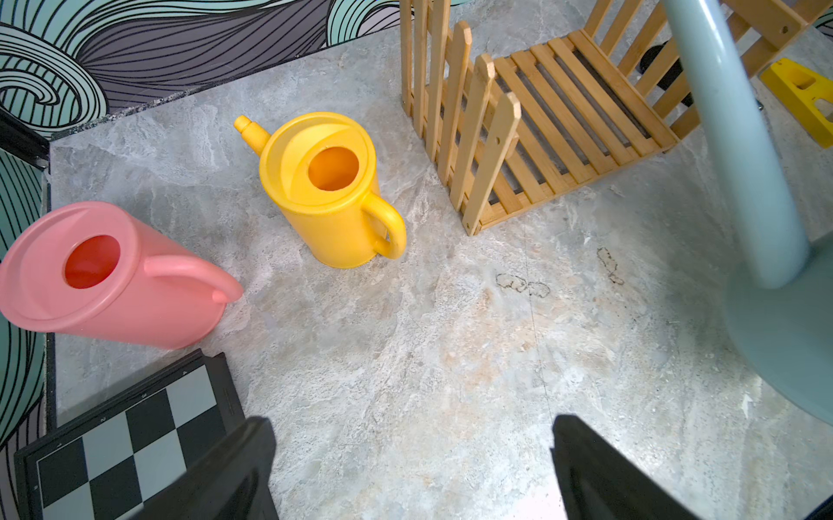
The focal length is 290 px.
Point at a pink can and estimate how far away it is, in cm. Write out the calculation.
Pixel: (112, 279)
Edge pixels: (113, 340), (130, 215)
Apparent size = √((130 − 113)² + (340 − 215)²) = 126 px
True size ≈ 9.5 cm
Distance = focal length × true size ÷ apparent size = 290 × 9.5 ÷ 126 = 21.9 cm
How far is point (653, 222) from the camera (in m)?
0.346
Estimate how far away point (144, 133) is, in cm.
39.5
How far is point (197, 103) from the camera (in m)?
0.411
